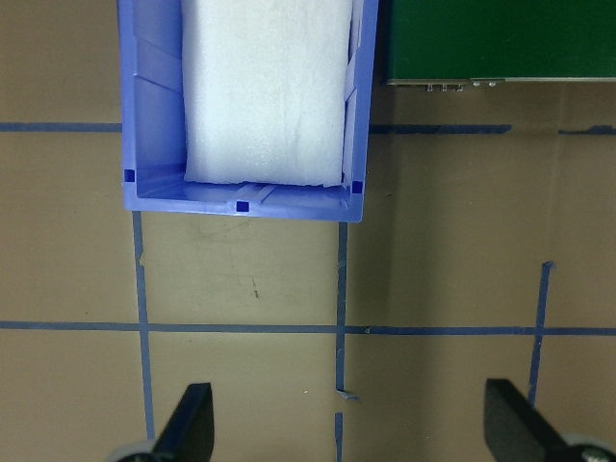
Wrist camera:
Of the pair the point at (x=462, y=28) and the point at (x=34, y=91), the one farther out is the point at (x=34, y=91).
distance from the point at (x=34, y=91) to the point at (x=46, y=369) is roughly 337mm
The point at (x=221, y=426) is at a depth of 574mm.
The range from the camera to the point at (x=50, y=240) is 528mm.
In the real scene, the point at (x=50, y=240) and the point at (x=462, y=28) are separated by 503mm, point to point.
From the point at (x=221, y=426) to the point at (x=161, y=346) it is 131mm.
By my estimate, the point at (x=315, y=378) is 559mm from the camera.
